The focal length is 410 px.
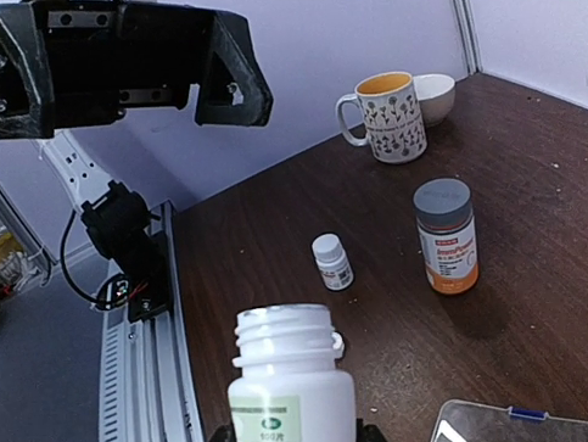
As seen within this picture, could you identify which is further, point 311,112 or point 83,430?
point 311,112

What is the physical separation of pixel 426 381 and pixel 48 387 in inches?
19.11

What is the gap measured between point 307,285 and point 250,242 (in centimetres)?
13.8

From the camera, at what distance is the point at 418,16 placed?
0.763 meters

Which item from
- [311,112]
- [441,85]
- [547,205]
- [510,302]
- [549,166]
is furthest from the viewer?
[311,112]

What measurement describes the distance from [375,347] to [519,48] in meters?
0.657

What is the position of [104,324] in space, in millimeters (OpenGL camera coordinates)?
(-275, -150, -543)

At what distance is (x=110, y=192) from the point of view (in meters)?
0.510

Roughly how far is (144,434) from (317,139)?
62.4cm

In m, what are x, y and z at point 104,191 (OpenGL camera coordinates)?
(-0.250, 0.039, -0.506)

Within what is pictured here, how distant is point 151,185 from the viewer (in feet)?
2.484

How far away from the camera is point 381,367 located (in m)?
0.357

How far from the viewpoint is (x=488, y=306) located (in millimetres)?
362

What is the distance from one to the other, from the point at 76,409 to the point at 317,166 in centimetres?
52.2

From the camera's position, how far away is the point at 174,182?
769mm

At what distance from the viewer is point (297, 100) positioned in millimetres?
770

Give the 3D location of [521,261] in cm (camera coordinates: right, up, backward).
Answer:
(23.8, -4.2, -38.6)

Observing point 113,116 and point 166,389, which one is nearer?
point 113,116

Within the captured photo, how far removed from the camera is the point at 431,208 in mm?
338

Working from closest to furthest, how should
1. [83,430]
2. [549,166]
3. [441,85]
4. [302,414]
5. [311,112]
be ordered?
[302,414] → [83,430] → [549,166] → [441,85] → [311,112]

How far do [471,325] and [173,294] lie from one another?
15.16 inches

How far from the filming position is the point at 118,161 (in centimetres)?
71.2
